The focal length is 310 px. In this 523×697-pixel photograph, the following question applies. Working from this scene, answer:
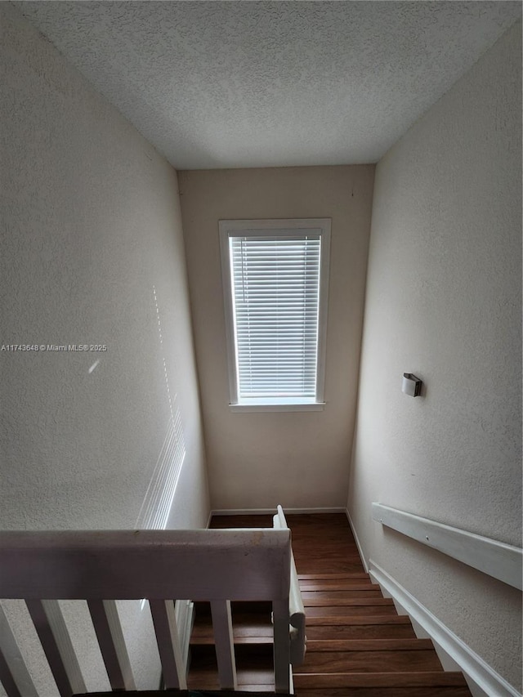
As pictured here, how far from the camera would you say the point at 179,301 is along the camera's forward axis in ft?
7.72

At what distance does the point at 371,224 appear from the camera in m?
2.43

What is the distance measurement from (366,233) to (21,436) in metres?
2.48

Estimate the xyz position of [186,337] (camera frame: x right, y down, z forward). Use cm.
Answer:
(-60, -9, 254)

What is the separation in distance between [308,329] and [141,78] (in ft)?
6.45

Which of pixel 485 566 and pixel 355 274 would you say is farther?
pixel 355 274

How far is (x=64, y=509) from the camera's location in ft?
3.22

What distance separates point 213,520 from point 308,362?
1.99 metres

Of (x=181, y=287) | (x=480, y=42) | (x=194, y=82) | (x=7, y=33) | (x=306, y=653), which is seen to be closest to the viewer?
(x=7, y=33)

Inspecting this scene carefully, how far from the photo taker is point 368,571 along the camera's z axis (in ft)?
8.29

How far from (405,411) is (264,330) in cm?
134

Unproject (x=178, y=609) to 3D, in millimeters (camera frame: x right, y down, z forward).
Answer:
(-499, 1569, 1892)

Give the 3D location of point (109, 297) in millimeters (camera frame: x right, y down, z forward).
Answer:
(-639, -216, 1317)

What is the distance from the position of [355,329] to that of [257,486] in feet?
6.24

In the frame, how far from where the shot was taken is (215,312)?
8.88 feet

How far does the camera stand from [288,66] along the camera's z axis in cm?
122

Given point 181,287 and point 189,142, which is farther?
point 181,287

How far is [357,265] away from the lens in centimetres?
256

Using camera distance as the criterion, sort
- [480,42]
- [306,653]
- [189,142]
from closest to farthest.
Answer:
1. [480,42]
2. [306,653]
3. [189,142]

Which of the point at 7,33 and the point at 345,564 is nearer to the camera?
the point at 7,33

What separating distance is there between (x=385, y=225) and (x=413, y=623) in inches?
91.7

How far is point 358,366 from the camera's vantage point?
2.84 meters

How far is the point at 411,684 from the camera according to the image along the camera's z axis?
122cm
